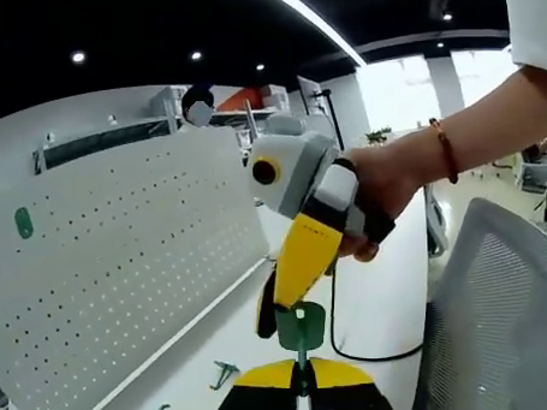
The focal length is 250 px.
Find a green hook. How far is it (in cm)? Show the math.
Location: (301, 326)
Edges: (279, 340), (324, 331)
Span in the image = sqrt((324 - 279)**2 + (340 - 331)**2) = 46 px
True span ~ 2.4 cm
Distance = focal length * true span / span in the image = 250 * 2.4 / 46 = 13.0 cm
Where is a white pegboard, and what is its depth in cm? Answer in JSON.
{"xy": [111, 271], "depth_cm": 33.1}
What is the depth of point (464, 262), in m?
0.28
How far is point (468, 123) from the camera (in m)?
0.18
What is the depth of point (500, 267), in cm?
19.8
